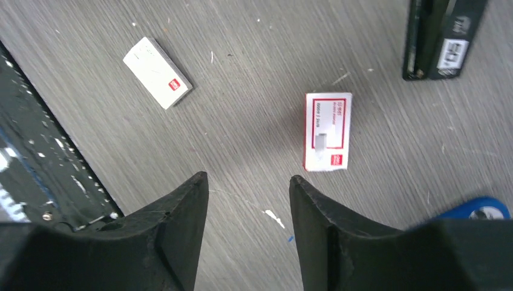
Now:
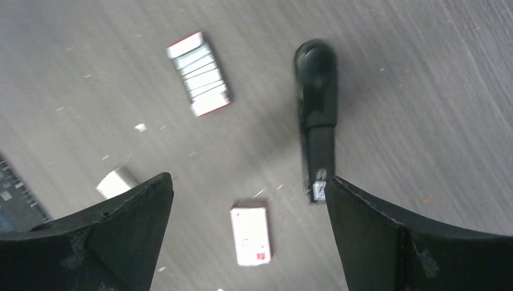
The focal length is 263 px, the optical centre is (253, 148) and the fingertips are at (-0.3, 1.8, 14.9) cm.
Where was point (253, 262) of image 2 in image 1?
[326, 168]
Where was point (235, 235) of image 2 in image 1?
[306, 130]
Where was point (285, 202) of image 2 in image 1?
[371, 92]
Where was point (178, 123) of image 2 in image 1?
out of view
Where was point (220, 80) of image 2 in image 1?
out of view
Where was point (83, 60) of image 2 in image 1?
out of view
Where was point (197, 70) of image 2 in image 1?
out of view
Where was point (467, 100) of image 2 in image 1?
out of view
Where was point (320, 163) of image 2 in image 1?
[466, 5]
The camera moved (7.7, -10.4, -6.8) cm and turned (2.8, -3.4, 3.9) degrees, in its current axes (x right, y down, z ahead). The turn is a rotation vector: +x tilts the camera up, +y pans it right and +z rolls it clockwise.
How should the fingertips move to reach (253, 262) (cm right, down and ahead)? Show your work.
In image 1: (326, 168)
Lens distortion: small
Without the rotation = (326, 168) rotated by (-2.8, 3.4, -3.9) degrees = (345, 176)
Disparity in x = 345 - 253 = 92 px
Pixels from centre = 345 - 253 = 92 px
Depth = (focal length * move right - pixels from centre * move ahead) / disparity = (263 * 7.7 - 92 * (-6.8)) / 92 = (2025.1 - (-625.6)) / 92 = 2650.7 / 92 = 28.8 cm
Right of the camera = (x - centre x) * depth / focal length = (253 - 253) * 28.8 / 263 = 0.0 cm
Down from the camera = (y - centre y) * depth / focal length = (262 - 148) * 28.8 / 263 = 12.5 cm
Offset = (right, down, depth) - fingertips = (0.0, 12.5, 28.8) - (-0.3, 1.8, 14.9) = (0.3, 10.7, 13.9) cm
Would closing now pinch that exact spot? no
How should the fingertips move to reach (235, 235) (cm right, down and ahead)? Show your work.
In image 1: (306, 130)
Lens distortion: small
Without the rotation = (306, 130) rotated by (-2.8, 3.4, -3.9) degrees = (321, 139)
Disparity in y = 139 - 235 = -96 px
Pixels from centre = 139 - 148 = -9 px
Depth = (focal length * move down - pixels from centre * move ahead) / disparity = (263 * (-10.4) - (-9) * (-6.8)) / (-96) = (-2735.2 - 61.2) / (-96) = -2796.4 / (-96) = 29.1 cm
Right of the camera = (x - centre x) * depth / focal length = (235 - 253) * 29.1 / 263 = -2.0 cm
Down from the camera = (y - centre y) * depth / focal length = (235 - 148) * 29.1 / 263 = 9.6 cm
Offset = (right, down, depth) - fingertips = (-2.0, 9.6, 29.1) - (-0.3, 1.8, 14.9) = (-1.7, 7.8, 14.2) cm
Would closing now pinch that exact spot? no
